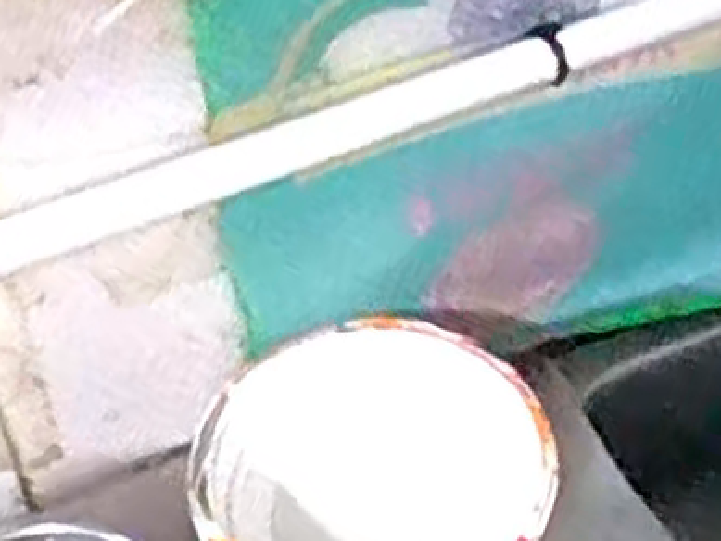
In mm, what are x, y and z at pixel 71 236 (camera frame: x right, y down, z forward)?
(-113, -14, 550)

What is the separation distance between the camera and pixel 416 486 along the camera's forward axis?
2.030ft

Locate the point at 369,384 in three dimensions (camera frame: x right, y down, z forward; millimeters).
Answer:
(5, 53, 639)

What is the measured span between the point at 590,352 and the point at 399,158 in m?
0.178

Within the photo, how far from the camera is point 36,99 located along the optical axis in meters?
0.504

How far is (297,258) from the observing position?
1.994ft

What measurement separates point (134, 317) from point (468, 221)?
0.508 feet

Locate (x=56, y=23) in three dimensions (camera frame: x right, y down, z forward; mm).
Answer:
(-106, -87, 486)

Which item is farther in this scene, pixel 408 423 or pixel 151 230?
pixel 408 423

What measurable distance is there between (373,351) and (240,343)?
62 mm

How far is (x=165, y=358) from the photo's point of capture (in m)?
0.622

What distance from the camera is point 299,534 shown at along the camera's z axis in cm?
62.0

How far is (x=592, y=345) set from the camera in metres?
0.696

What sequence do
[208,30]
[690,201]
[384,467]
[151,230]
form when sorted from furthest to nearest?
[690,201]
[384,467]
[151,230]
[208,30]

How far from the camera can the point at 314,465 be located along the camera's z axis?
63.0cm

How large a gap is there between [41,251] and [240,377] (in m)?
0.125

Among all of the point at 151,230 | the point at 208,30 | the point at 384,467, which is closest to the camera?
the point at 208,30

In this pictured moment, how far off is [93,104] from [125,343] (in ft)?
0.434

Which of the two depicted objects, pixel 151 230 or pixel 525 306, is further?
pixel 525 306

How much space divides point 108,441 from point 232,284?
0.101 metres

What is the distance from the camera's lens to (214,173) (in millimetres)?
553

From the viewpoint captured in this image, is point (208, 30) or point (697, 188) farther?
point (697, 188)

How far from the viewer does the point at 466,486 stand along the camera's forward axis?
0.608 metres
